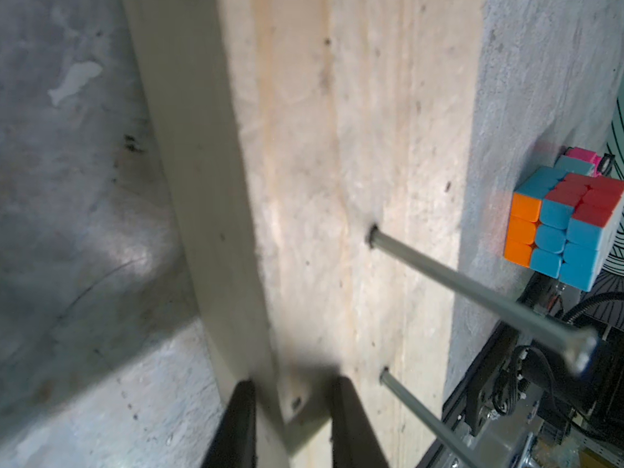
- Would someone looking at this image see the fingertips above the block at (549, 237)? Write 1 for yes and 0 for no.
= 0
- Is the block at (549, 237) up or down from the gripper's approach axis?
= down
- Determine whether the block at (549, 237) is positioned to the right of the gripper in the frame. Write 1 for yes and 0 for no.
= 1
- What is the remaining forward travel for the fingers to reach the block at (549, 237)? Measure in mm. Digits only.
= 150
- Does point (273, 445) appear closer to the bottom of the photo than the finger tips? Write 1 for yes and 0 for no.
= 1
